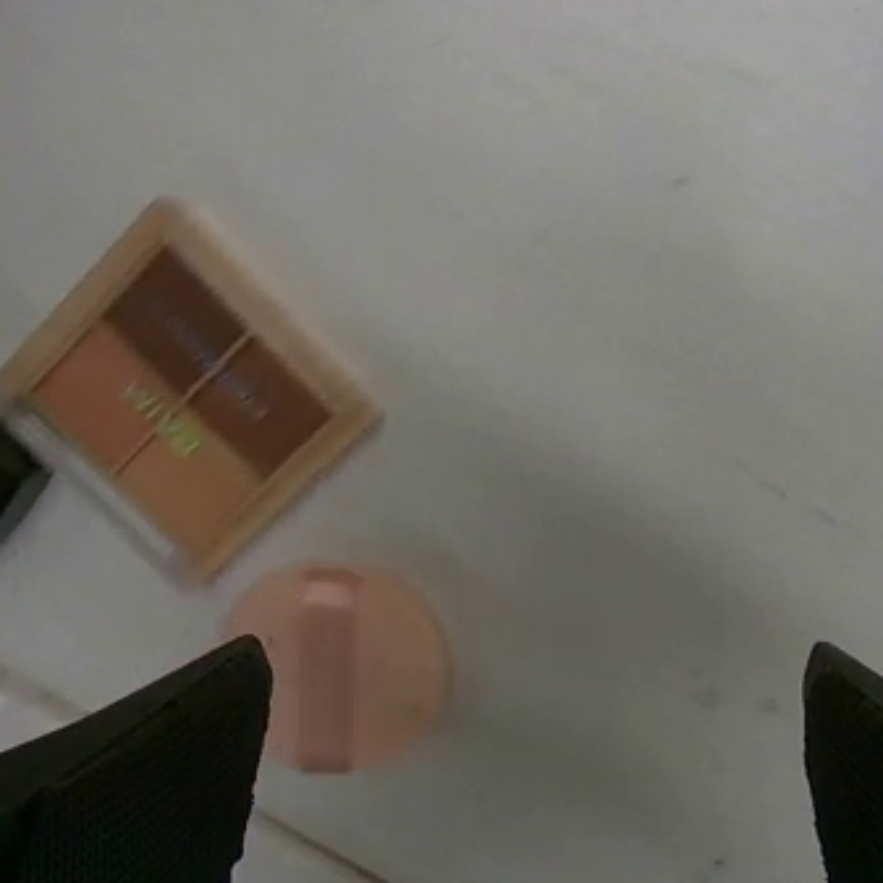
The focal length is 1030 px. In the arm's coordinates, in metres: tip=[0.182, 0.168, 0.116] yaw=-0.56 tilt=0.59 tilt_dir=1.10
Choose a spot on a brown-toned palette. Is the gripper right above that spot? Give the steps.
Brown-toned palette: pixel (176, 375)
Spot straight below the gripper: (577, 487)
Gap right in the picture ≈ -0.094 m
Gap up in the picture ≈ 0.026 m
Picture right, in the arm's axes = (cos(yaw), sin(yaw)) = (cos(-0.56), sin(-0.56)) = (0.847, -0.531)
Picture up, in the arm's axes = (-sin(yaw), cos(yaw)) = (0.531, 0.847)
Move = gap right · picture right + gap up · picture up = -0.094 · (0.847, -0.531) + 0.026 · (0.531, 0.847) = (-0.066, 0.072) m
New position = tip + move = (0.182, 0.168) + (-0.066, 0.072) = (0.116, 0.240) m
Distance to move = √((-0.066)² + 0.072²) = 0.098 m
Lined up (within 0.02 m)? 0.098 ≥ 0.02, so no
